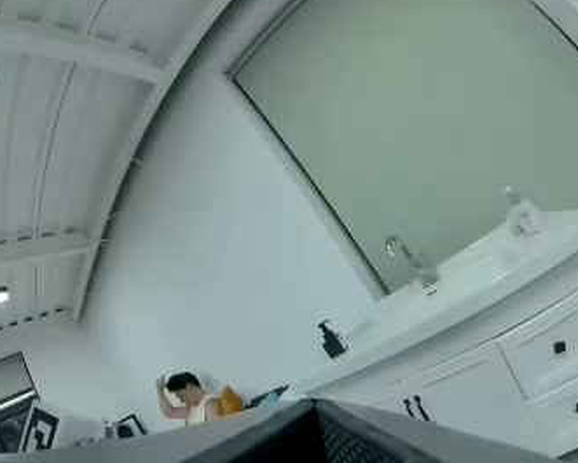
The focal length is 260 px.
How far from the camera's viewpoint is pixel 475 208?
1.013 metres

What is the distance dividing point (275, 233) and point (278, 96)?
2.691 feet

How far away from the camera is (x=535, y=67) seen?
0.816m

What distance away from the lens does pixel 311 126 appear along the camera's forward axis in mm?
1416

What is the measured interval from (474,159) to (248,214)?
1.152m

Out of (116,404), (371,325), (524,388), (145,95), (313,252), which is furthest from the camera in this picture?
(116,404)

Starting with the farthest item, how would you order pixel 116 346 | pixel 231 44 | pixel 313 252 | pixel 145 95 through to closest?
pixel 116 346 → pixel 145 95 → pixel 231 44 → pixel 313 252

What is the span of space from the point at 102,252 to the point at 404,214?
115.80 inches

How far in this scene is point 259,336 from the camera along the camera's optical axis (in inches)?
58.54

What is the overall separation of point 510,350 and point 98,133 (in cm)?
263.9

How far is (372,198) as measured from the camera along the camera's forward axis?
1.264m

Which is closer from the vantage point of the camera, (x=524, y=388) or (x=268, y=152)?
(x=524, y=388)

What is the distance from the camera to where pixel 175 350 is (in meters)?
1.995

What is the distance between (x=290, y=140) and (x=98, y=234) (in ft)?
6.972

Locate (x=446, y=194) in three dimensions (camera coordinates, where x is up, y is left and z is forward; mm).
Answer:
(184, -708, 1080)

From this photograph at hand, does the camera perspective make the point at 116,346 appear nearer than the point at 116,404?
Yes

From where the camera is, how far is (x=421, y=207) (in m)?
1.142

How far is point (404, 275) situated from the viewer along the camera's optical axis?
1.197m

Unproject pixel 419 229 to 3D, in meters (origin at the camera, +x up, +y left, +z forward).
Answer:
(0.019, -0.612, 1.150)

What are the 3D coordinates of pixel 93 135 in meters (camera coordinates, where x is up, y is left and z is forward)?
(0.762, 1.498, 1.801)

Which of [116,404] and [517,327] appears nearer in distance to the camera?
[517,327]

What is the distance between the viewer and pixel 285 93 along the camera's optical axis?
149.4 cm

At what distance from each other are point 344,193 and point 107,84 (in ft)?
5.806
